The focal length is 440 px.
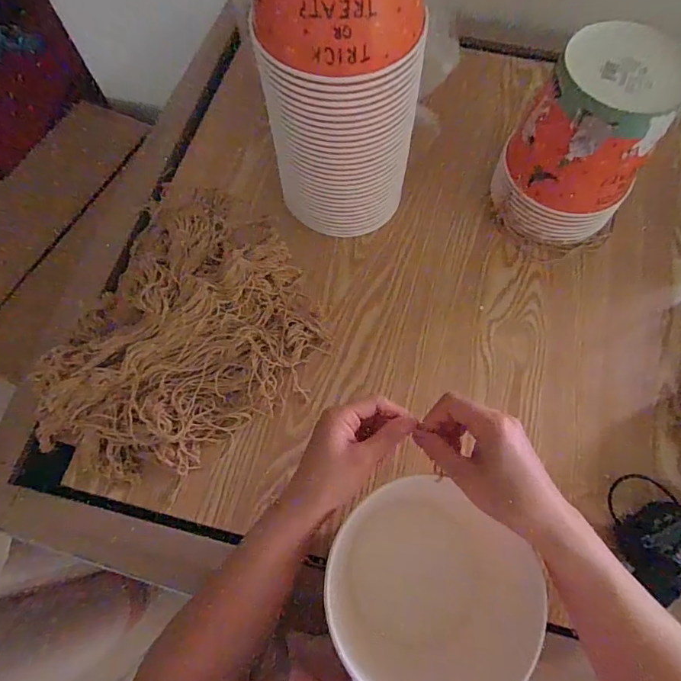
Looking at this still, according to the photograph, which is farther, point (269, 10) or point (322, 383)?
point (322, 383)

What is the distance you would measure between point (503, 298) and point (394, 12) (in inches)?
13.07

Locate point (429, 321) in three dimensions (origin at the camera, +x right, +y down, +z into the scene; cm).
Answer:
(11.1, -2.3, 54.8)

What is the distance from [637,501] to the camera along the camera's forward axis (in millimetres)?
445

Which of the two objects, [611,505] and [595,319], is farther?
[595,319]

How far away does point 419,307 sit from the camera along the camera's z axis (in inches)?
21.77

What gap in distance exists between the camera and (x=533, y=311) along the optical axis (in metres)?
0.550

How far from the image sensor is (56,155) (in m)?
0.532

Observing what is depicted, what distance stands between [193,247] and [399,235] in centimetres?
26.4

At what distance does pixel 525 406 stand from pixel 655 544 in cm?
17.5

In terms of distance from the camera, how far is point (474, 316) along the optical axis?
54.9cm

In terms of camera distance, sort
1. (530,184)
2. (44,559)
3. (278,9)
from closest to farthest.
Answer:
(278,9) < (530,184) < (44,559)

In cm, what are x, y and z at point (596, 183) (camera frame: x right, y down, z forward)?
(28.4, -17.3, 48.9)

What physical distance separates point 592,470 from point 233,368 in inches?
16.07

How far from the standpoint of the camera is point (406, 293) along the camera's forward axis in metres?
0.560

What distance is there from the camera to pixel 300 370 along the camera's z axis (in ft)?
1.695

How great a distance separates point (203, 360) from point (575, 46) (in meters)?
0.500

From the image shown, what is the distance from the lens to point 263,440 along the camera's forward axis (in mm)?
492

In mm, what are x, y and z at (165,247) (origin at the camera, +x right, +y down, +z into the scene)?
(-214, -113, 545)

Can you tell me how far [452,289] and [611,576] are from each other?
353mm

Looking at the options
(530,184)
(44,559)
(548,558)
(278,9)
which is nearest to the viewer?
(548,558)

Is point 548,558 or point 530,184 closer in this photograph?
point 548,558

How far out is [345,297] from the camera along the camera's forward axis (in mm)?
555
